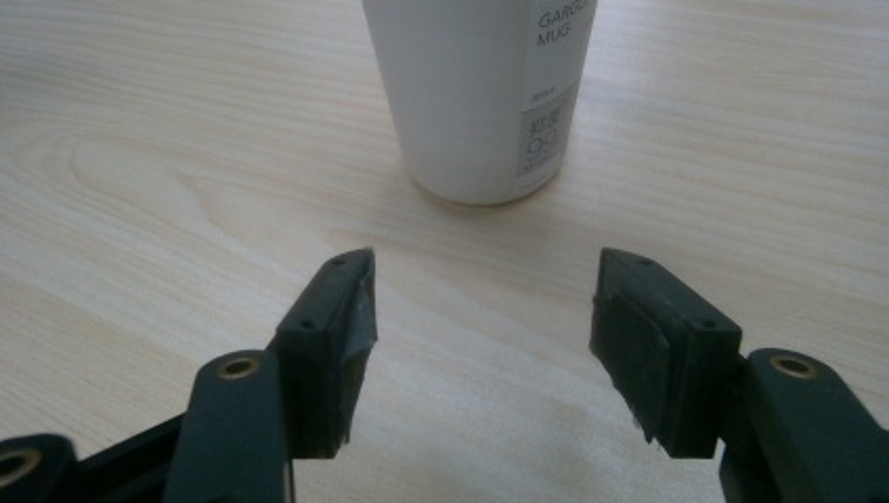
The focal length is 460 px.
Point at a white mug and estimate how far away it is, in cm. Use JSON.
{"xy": [476, 95], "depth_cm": 13.9}
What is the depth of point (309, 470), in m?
0.136
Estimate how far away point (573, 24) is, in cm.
12.9
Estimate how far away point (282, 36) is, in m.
0.276
